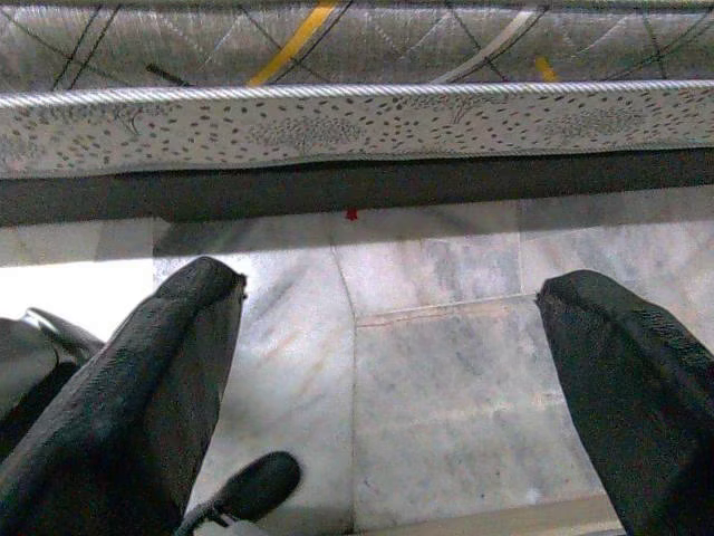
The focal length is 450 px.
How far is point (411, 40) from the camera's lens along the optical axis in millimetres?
319

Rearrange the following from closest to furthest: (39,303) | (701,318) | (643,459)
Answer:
1. (643,459)
2. (39,303)
3. (701,318)

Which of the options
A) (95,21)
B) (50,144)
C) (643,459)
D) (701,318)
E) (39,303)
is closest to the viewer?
(643,459)

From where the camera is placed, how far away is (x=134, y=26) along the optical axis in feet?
0.96

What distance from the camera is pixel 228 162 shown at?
0.46 metres

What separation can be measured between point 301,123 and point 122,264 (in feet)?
1.36

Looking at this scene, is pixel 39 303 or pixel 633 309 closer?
pixel 633 309

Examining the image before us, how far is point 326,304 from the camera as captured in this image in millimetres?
687

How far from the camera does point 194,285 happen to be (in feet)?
0.27

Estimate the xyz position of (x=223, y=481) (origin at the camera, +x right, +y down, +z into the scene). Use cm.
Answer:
(-17.9, 29.8, 63.1)

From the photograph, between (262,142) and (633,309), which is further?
(262,142)

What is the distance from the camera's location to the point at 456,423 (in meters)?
0.68

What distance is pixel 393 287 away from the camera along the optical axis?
703mm

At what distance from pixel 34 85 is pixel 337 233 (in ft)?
1.45

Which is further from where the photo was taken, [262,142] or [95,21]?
[262,142]

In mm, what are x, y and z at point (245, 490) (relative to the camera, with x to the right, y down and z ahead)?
(-146, 306, 623)

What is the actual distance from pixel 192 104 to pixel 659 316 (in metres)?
0.35

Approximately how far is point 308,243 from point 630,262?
1.778ft

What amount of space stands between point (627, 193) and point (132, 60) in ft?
2.56

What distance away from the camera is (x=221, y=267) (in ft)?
0.30

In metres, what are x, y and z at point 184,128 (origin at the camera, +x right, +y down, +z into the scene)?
(-0.141, -0.114, 0.382)

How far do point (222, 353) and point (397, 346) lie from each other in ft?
2.02

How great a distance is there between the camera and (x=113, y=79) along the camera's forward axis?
32.0cm
